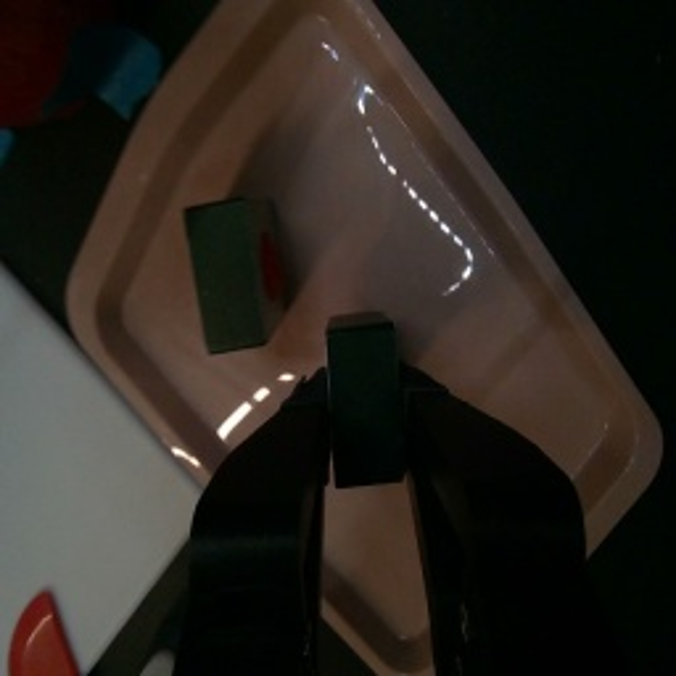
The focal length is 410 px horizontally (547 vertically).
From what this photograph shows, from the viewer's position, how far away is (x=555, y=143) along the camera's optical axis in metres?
0.157

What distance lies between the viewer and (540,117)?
155mm

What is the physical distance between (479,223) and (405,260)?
3.1 cm

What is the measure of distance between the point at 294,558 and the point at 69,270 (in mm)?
157

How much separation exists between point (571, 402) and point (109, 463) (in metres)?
0.208

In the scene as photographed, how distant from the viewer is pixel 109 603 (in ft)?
0.674

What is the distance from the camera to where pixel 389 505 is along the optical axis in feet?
0.620

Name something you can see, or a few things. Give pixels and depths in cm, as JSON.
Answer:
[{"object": "pink tray", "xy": [503, 344], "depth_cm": 17.2}]

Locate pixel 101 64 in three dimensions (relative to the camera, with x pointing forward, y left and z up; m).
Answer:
(0.150, 0.087, 0.075)

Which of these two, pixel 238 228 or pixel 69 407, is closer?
pixel 238 228

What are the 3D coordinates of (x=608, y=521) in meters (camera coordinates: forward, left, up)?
(0.177, -0.116, -0.059)

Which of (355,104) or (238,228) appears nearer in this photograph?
(238,228)

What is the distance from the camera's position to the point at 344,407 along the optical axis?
11.8 centimetres

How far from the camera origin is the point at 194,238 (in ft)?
0.420

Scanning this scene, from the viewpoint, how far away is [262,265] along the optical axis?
0.139 meters

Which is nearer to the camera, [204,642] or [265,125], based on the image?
[204,642]

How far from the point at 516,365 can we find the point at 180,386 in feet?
0.477

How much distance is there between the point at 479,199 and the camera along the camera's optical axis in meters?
0.157
